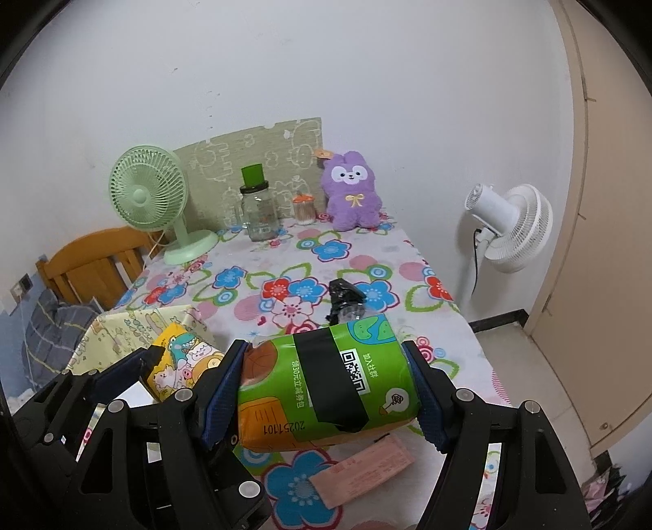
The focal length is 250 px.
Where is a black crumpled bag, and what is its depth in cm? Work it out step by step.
Pixel: (344, 297)
Opposite edges: (331, 301), (366, 302)
Span in the image = √((366 - 331)² + (302 - 301)²) = 35 px
Real span ≈ 5.2 cm
Distance from the camera = focal length × real span / span in the image = 250 × 5.2 / 35 = 37.1 cm
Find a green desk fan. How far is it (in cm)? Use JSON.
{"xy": [154, 199], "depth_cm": 44.4}
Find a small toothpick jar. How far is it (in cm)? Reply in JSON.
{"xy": [304, 208], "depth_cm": 63.8}
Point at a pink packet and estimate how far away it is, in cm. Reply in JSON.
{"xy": [363, 468], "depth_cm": 18.2}
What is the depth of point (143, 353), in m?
0.128
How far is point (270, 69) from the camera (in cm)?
48.4
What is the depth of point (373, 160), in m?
0.655
